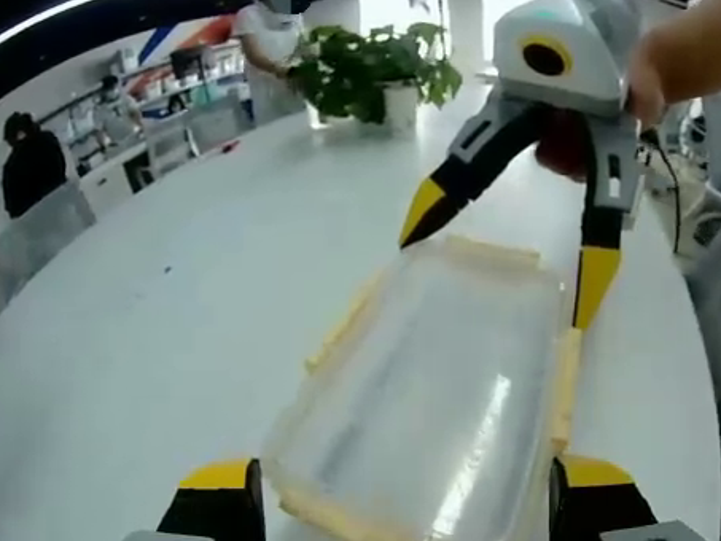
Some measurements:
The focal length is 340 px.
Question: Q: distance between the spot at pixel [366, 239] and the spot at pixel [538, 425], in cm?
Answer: 26.2 centimetres

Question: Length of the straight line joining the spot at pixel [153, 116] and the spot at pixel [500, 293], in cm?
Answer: 532.5 centimetres

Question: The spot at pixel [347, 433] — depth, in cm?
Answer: 16.8 centimetres

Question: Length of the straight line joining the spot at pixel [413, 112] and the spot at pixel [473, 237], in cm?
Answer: 45.8 centimetres

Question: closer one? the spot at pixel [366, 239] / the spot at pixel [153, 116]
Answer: the spot at pixel [366, 239]

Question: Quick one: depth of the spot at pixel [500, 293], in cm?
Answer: 22.8 centimetres

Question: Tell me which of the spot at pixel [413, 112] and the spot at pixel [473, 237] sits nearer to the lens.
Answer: the spot at pixel [473, 237]

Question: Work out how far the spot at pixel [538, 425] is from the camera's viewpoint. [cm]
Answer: 15.4 centimetres

